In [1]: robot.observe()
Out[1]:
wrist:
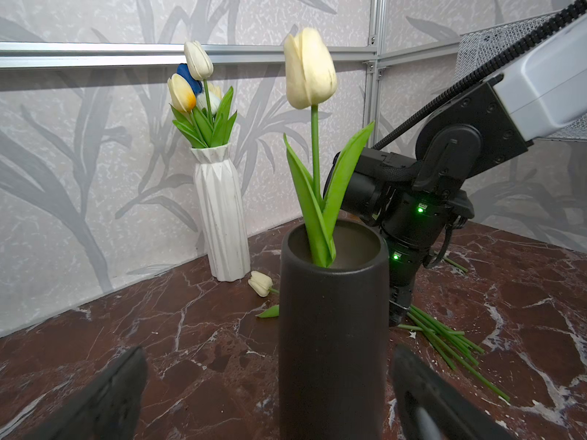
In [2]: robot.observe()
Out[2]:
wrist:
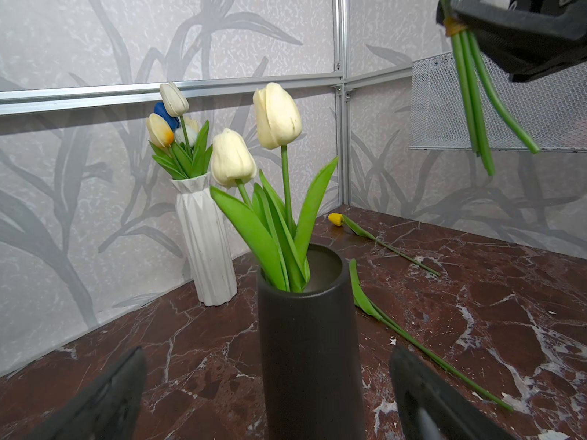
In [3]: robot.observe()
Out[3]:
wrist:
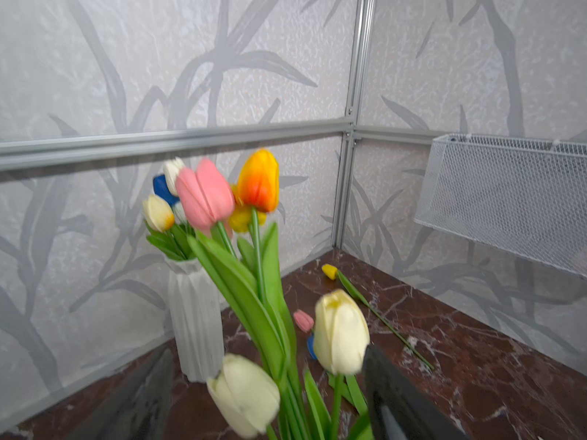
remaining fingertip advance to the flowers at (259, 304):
6 cm
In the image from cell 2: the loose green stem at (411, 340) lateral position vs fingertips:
right by 21 cm
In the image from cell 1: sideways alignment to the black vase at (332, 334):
right by 4 cm
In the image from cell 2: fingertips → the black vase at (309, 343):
8 cm
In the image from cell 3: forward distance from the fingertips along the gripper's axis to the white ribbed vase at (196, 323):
22 cm
